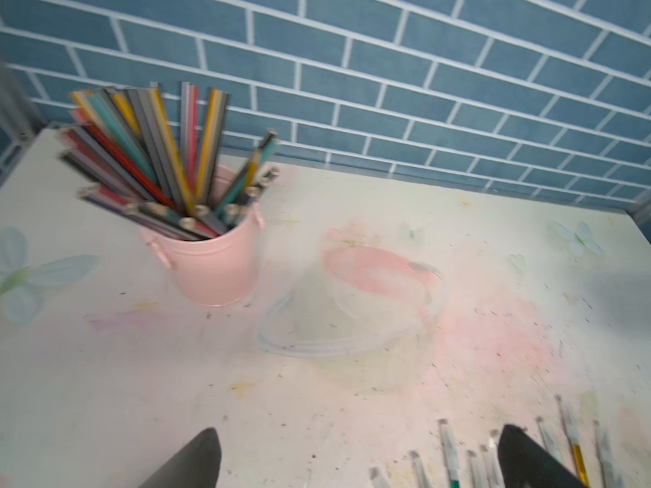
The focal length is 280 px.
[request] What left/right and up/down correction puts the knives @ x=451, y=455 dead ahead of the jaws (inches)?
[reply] right 3.8; down 8.4
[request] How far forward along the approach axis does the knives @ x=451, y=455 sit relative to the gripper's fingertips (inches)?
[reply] 4.8
